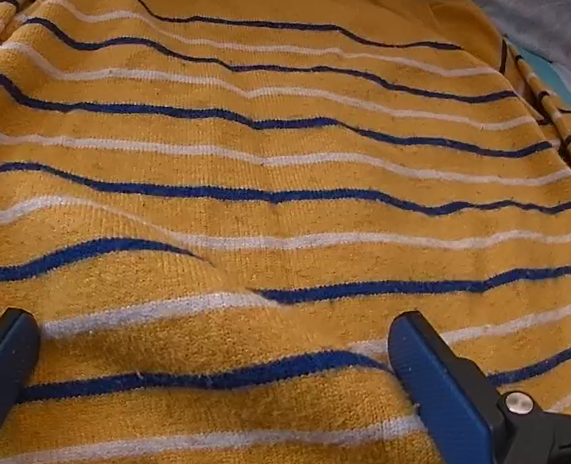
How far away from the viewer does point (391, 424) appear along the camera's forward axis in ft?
0.330

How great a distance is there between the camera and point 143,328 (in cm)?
9.9

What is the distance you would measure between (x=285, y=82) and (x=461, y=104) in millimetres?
123

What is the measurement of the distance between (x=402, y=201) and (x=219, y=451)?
0.397 feet

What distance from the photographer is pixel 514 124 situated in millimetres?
235

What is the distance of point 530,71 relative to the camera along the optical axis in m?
0.273

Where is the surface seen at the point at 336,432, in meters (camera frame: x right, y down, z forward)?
(0.015, 0.052, 0.099)

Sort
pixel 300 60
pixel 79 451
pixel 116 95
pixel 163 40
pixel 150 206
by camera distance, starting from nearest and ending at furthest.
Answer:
pixel 79 451 → pixel 150 206 → pixel 116 95 → pixel 163 40 → pixel 300 60

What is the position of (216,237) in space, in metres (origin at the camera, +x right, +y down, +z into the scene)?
(-0.023, 0.002, 0.136)

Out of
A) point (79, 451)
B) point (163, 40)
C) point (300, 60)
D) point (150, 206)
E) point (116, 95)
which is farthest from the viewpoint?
point (300, 60)

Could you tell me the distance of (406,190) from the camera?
17.5 cm

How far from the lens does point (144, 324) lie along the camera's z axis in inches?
3.91

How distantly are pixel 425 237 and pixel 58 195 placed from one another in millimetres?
137

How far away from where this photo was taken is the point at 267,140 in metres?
0.169

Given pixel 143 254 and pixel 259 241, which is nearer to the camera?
pixel 143 254

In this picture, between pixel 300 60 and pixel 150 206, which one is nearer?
pixel 150 206

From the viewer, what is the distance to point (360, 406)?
10.1cm

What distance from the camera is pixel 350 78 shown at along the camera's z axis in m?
0.208

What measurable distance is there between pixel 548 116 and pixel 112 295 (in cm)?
30.7

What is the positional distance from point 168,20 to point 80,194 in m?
0.132

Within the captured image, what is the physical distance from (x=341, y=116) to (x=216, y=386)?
0.137 metres

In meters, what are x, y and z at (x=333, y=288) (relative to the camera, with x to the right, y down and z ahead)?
(0.016, 0.019, 0.136)

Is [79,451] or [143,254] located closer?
[79,451]
